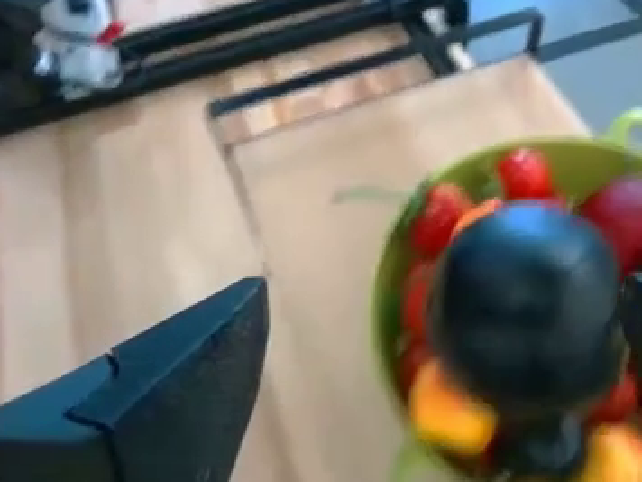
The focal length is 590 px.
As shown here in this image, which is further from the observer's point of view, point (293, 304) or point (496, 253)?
point (293, 304)

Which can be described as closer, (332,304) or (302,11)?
(332,304)

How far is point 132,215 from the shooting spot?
0.513m

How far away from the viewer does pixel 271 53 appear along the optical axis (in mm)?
588

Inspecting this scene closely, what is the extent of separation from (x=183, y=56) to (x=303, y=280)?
368 mm

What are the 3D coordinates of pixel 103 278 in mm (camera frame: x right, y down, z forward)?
(-166, 29, 484)

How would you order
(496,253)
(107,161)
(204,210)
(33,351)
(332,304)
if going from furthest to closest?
(107,161), (204,210), (33,351), (332,304), (496,253)

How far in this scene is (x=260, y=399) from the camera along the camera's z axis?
0.417 m

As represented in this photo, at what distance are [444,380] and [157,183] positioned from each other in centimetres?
40.5

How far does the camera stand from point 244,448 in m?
0.403

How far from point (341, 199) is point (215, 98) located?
303 mm

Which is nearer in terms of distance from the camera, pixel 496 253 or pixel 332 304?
pixel 496 253

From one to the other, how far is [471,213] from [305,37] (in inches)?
16.83

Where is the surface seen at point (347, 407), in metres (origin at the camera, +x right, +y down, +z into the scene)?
(0.012, 0.072, 0.259)

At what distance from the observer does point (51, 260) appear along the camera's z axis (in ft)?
1.641

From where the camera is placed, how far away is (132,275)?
0.483 m

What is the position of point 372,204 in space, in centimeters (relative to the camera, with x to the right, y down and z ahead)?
(2.8, -1.9, 30.9)

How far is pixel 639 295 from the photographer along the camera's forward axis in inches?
4.00

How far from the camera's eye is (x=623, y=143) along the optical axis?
225mm

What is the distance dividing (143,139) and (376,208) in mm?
321

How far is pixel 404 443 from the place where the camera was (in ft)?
0.811

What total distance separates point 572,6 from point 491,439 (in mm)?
2032

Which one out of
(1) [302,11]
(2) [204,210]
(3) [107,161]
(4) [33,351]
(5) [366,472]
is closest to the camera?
(5) [366,472]
